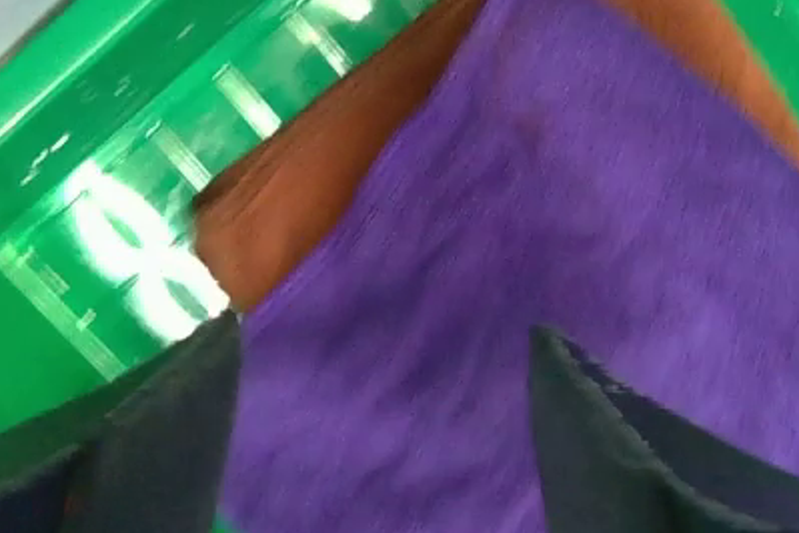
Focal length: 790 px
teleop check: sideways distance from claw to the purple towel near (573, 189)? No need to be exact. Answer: right by 4 cm
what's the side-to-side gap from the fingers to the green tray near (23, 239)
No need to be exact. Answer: left by 10 cm
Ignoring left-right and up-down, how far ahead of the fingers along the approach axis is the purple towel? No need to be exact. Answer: 5 cm
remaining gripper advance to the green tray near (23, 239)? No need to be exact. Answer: 6 cm
